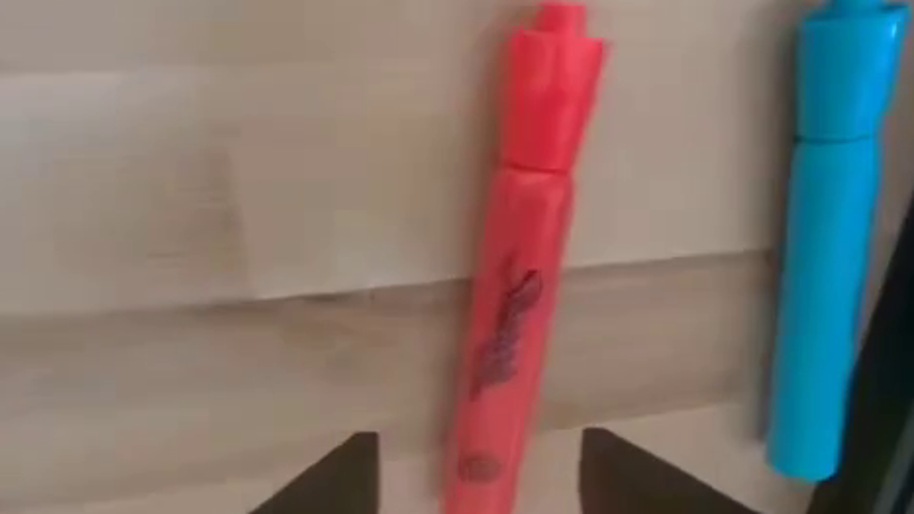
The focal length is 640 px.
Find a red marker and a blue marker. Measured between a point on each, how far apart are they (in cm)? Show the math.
Red marker: pixel (554, 51), depth ≈ 11.3 cm
Blue marker: pixel (854, 30), depth ≈ 12.2 cm
Difference across the image ≈ 6.1 cm
Depth difference = 12.2 − 11.3 = 0.9 cm
Straight-line distance = √(difference across the image² + depth difference²) = √(6.1² + 0.9²) = 6.2 cm
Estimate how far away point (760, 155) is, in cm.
14.6
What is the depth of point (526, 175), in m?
0.124
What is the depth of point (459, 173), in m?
0.133
